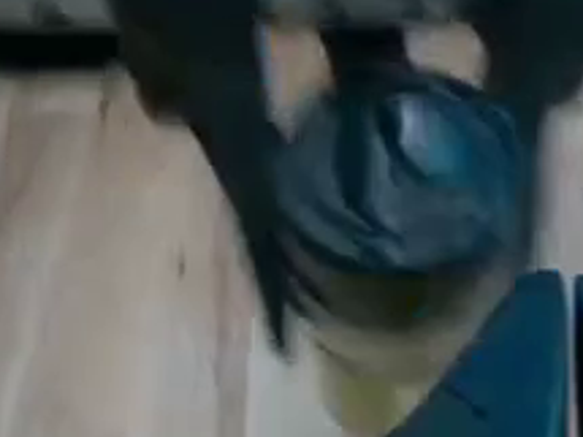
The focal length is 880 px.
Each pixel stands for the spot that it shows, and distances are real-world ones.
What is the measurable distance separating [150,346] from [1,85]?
0.22 metres

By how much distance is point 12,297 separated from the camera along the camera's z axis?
0.42 meters

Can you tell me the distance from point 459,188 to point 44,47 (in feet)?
0.35

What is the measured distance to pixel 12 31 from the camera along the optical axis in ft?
0.67

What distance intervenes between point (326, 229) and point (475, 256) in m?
0.03

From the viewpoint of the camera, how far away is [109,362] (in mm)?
385

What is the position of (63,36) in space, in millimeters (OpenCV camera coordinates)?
(-50, -42, 212)

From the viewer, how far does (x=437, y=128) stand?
16.8 centimetres

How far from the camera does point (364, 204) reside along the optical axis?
0.16 metres

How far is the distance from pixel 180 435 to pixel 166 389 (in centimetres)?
2.3

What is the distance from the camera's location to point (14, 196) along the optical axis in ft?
1.52

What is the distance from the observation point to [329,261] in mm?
165

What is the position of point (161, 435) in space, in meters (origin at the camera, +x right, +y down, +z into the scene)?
(-0.046, 0.081, 0.357)

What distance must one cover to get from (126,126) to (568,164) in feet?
0.78

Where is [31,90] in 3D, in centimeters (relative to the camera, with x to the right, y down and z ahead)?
(-14.0, -7.2, 52.5)

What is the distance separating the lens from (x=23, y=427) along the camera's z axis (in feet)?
1.20

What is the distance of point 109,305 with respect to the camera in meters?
0.41

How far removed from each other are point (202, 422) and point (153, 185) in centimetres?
14.1
